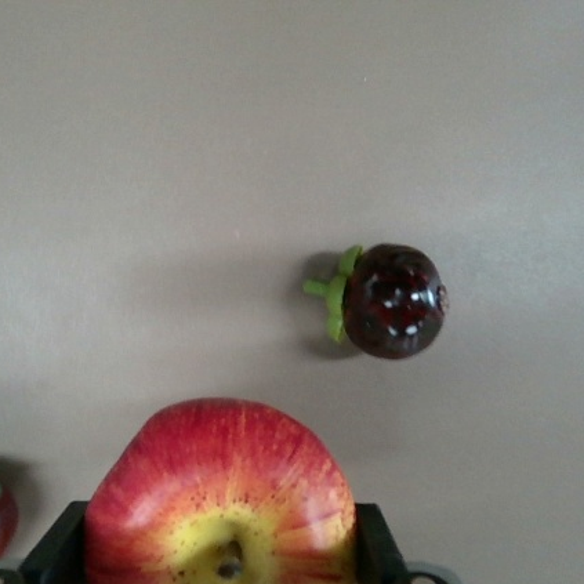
Operator: Suppose something hits the apple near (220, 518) on the side opposite the dark red fruit near (395, 304). Does the apple move right or left in the image?
Robot: Right
Operator: If this image were rotated a full 360 degrees, on which side of the dark red fruit near (395, 304) would the apple be, left or right?
Robot: Left
Operator: Suppose the image is rotated 180 degrees. Which of the dark red fruit near (395, 304) or the apple would end up nearer the bottom edge?
Robot: The dark red fruit
Operator: For the apple and the dark red fruit near (395, 304) to be equally far from the camera by moving only the apple, should the apple go away from the camera or toward the camera?
Robot: Away from the camera
